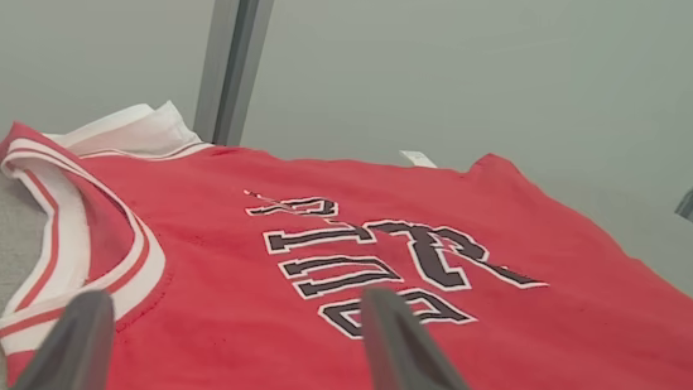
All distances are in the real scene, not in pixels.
I want to know how far point [275, 28] is from point [342, 116].
0.156 m
depth of point [198, 14]
0.681 m
Give the pixel coordinates of the jersey.
[577, 350]
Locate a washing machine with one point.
can't see any washing machine
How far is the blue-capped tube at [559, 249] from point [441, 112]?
not visible
